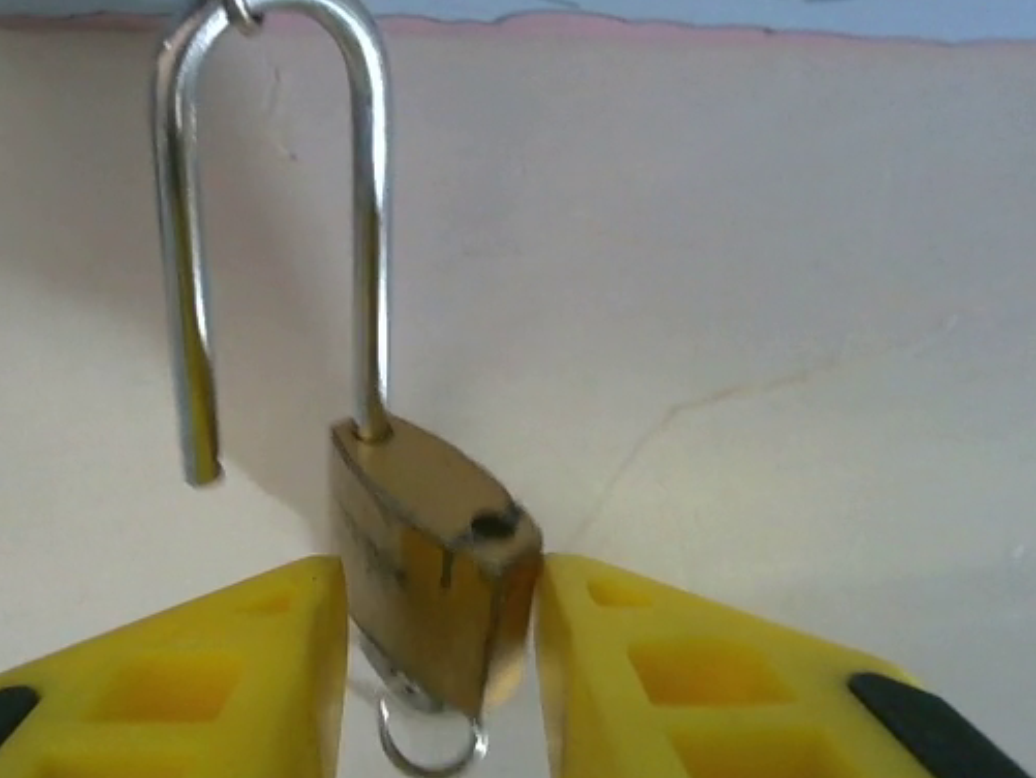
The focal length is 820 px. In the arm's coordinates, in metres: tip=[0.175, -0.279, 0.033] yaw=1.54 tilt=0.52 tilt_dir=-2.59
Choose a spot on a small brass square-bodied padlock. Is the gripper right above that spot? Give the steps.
Small brass square-bodied padlock: pixel (429, 555)
Spot straight below the gripper: (438, 597)
Error right in the picture ≈ 0.001 m
Error up in the picture ≈ 0.007 m
Picture right, in the arm's axes = (cos(yaw), sin(yaw)) = (cos(1.54), sin(1.54)) = (0.031, 1.000)
Picture up, in the arm's axes = (-sin(yaw), cos(yaw)) = (-1.000, 0.031)
Move = error right * picture right + error up * picture up = 0.001 * (0.031, 1.000) + 0.007 * (-1.000, 0.031) = (-0.007, 0.001) m
Goal = tip + move = (0.175, -0.279) + (-0.007, 0.001) = (0.168, -0.278) m
Length of the move = sqrt((-0.007)^2 + 0.001^2) = 0.007 m
Lined up (within 0.02 m)? 0.007 < 0.02, so yes
